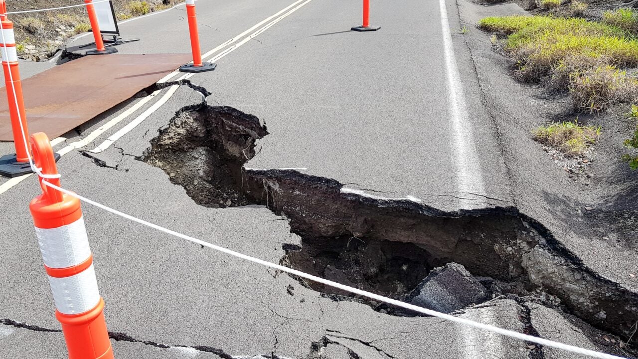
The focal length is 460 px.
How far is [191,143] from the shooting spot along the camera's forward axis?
545 centimetres

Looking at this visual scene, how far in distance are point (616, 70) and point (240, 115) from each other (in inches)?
199

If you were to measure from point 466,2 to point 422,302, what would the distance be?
12.3 meters

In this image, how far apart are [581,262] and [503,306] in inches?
29.4

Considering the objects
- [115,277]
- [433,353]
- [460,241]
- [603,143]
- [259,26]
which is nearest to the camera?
[433,353]

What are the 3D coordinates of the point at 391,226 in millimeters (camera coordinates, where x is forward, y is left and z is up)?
(3953, -616, -399)

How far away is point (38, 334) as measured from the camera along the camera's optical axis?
2750 mm

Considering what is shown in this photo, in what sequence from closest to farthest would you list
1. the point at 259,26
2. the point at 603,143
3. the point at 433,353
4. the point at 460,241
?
the point at 433,353, the point at 460,241, the point at 603,143, the point at 259,26

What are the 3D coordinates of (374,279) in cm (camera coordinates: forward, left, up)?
(410, -49, -89)

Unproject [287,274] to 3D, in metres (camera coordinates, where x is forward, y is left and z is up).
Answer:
(3.29, 0.22, -0.68)

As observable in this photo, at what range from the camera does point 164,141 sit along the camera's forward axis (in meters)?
5.19

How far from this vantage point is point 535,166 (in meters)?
4.52

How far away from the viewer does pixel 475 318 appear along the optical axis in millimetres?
2896

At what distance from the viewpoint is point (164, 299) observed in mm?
3000

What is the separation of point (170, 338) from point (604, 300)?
9.11 ft

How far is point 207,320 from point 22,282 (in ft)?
4.57

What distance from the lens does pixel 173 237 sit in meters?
3.61

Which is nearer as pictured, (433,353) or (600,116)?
(433,353)

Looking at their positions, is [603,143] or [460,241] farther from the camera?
[603,143]

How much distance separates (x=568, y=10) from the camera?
10508 millimetres

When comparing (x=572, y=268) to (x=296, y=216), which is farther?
(x=296, y=216)

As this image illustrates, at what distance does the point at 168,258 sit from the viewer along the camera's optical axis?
11.0ft

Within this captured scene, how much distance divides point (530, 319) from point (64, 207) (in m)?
2.66
